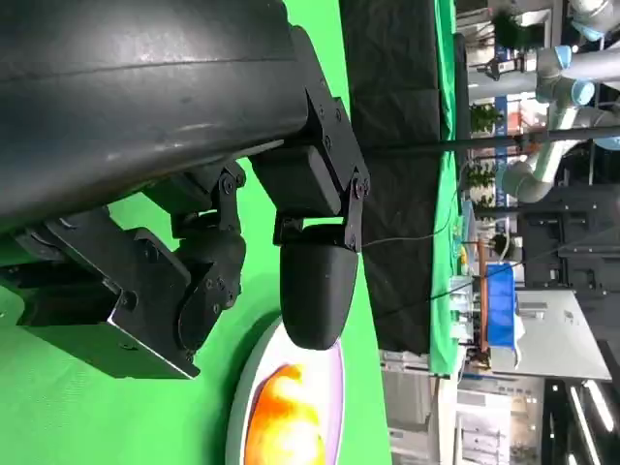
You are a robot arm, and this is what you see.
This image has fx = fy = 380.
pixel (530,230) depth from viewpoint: 2.294 metres
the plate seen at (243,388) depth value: 0.243 metres
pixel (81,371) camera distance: 0.164 metres
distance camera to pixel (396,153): 0.915 metres
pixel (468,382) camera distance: 6.115 metres
